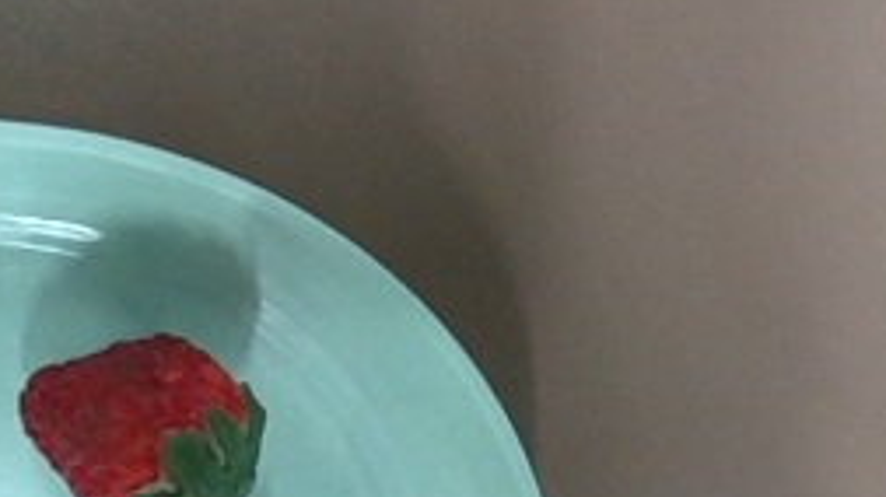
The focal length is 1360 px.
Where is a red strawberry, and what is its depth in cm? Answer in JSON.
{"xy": [148, 428], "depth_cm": 20.7}
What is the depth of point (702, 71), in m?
0.26
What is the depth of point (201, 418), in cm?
21.1
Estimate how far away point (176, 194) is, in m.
0.21
